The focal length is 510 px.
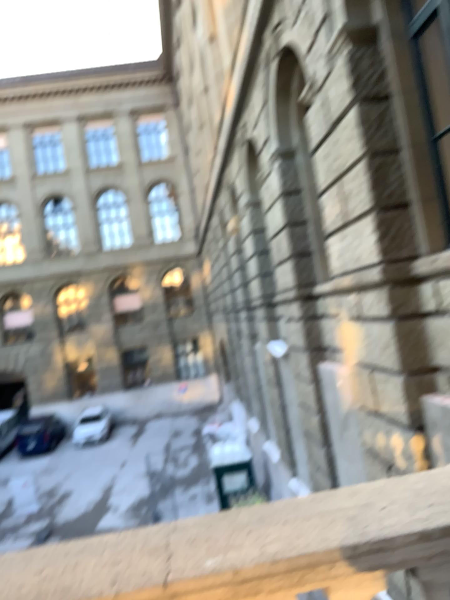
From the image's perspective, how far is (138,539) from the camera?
4.36ft

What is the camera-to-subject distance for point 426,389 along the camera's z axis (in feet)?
15.0

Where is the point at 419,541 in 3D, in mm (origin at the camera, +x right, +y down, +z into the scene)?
(465, 590, 1204)

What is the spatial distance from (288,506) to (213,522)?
0.21m

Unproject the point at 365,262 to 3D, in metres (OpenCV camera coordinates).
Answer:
(1.35, -0.29, 4.81)

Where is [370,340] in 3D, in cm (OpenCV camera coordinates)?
(142, 45, 490)

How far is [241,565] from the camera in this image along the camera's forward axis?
1083mm

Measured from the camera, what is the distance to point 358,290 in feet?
16.3

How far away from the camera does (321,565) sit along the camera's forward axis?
114 centimetres

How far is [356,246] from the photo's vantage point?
496cm

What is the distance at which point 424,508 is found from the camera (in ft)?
3.93

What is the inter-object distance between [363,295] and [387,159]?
130 cm

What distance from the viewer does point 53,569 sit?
3.88 ft

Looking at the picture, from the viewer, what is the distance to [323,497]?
4.50 feet
